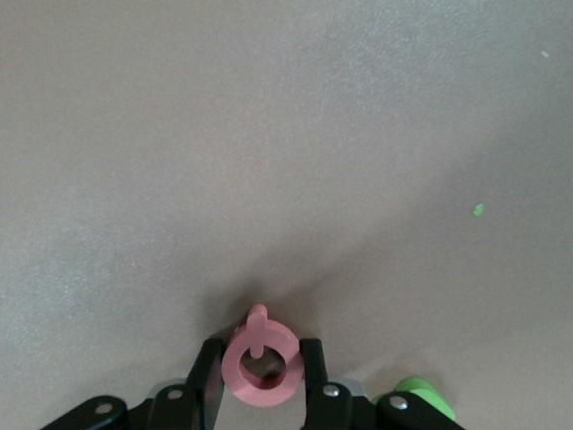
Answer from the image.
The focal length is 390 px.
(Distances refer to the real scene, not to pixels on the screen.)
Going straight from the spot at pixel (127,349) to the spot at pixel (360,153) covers 125 millimeters.
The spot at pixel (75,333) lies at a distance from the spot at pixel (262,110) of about 121 millimeters.
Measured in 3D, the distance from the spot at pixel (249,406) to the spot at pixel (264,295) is 50 millimeters.
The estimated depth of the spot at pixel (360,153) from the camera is 149 millimeters.
